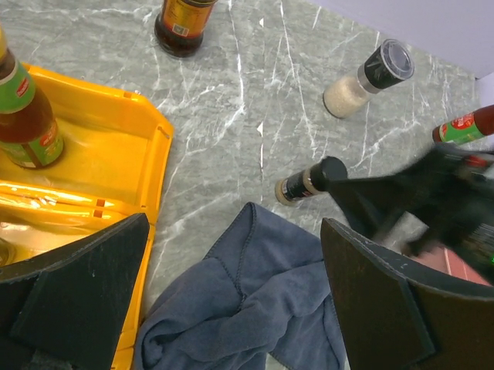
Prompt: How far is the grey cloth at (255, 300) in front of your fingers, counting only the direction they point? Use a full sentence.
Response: For the fingertips to be even with the grey cloth at (255, 300), the arm must advance 3.6cm.

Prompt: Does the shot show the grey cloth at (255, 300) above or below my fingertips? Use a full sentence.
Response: The grey cloth at (255, 300) appears below the fingertips in the shot.

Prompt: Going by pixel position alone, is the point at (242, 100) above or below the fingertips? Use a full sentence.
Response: In the 2D image, the point at (242, 100) is above the fingertips.

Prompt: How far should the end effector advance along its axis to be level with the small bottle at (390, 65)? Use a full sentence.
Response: Along the gripper's pointing direction, the small bottle at (390, 65) lies ahead of the fingertips by 30.2cm.

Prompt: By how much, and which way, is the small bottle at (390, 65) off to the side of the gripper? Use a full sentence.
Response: Measured sideways from the fingers, the position of the small bottle at (390, 65) is 19.5cm right.

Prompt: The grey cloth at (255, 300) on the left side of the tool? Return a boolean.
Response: False

